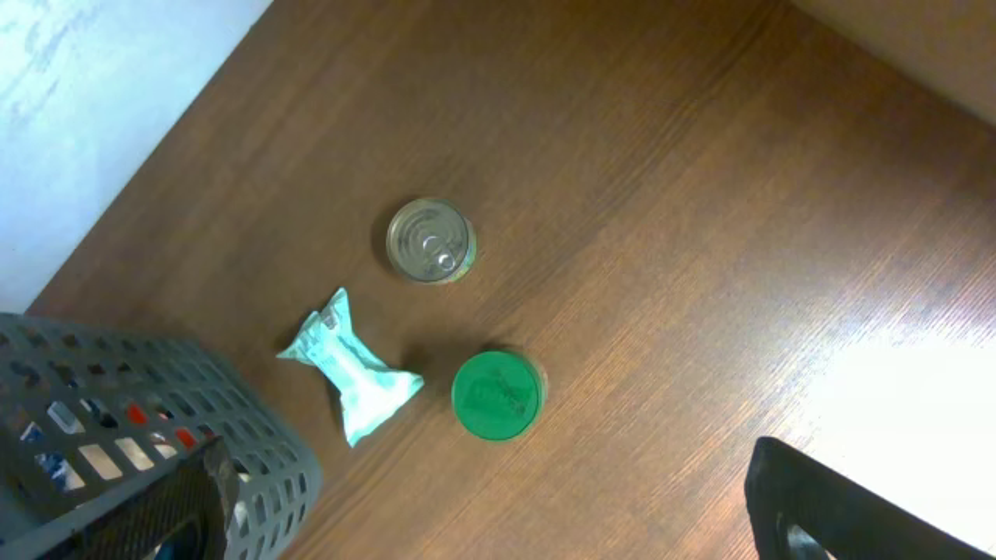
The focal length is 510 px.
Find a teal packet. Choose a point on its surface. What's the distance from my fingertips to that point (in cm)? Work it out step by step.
Where the fingertips would meet: pixel (492, 464), depth: about 9.5 cm
Teal packet: pixel (378, 388), depth: about 43.3 cm
Forward = object depth - fingertip depth = 43.3 - 9.5 = 33.8 cm
Right of the fingertips: about -9.8 cm
Down from the fingertips: about 5.9 cm
Straight-line distance = sqrt(forward^2 + right^2 + down^2) = sqrt(33.8^2 + (-9.8)^2 + 5.9^2) = 35.7 cm
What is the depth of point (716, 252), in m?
0.432
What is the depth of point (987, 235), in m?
0.397
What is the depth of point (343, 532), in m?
0.464
